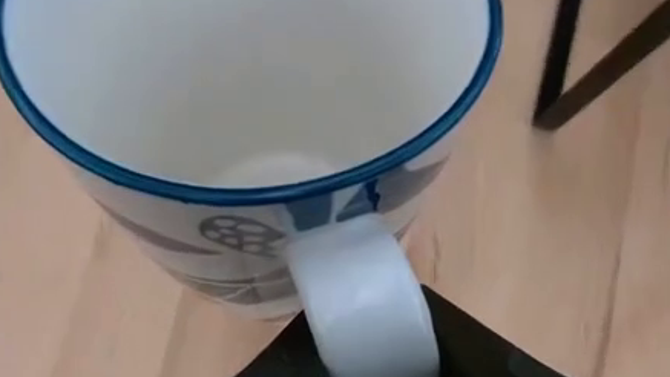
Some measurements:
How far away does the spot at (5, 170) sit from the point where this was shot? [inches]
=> Depth: 8.8in.
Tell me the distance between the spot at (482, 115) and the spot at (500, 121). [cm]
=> That's roughly 0.9cm.
